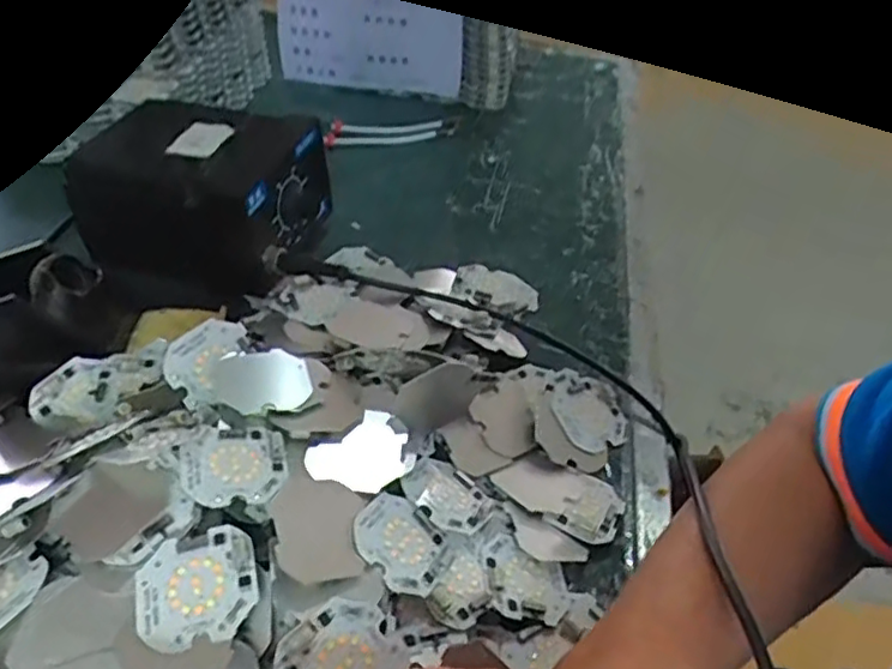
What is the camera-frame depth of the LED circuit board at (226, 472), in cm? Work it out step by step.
Edges: (177, 469), (287, 469)
Real span parallel to the image plane ~ 5.1 cm
Span in pixels = 287 - 177 = 110 px
Focal length ~ 700 px
Depth = focal length * real span / span in pixels = 700 * 5.1 / 110 = 32.5 cm
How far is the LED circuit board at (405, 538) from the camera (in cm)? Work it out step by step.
Edges: (357, 514), (431, 591)
Real span parallel to the image plane ~ 4.9 cm
Span in pixels = sqrt((431 - 357)**2 + (591 - 514)**2) = 107 px
Depth = focal length * real span / span in pixels = 700 * 4.9 / 107 = 32.1 cm
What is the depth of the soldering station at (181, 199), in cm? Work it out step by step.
Edges: (67, 199), (331, 199)
Real span parallel to the image plane ~ 19.0 cm
Span in pixels = 331 - 67 = 264 px
Depth = focal length * real span / span in pixels = 700 * 19.0 / 264 = 50.4 cm
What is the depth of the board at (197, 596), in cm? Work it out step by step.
Edges: (216, 526), (215, 643)
Real span parallel to the image plane ~ 4.8 cm
Span in pixels = sqrt((216 - 215)**2 + (643 - 526)**2) = 117 px
Depth = focal length * real span / span in pixels = 700 * 4.8 / 117 = 28.7 cm
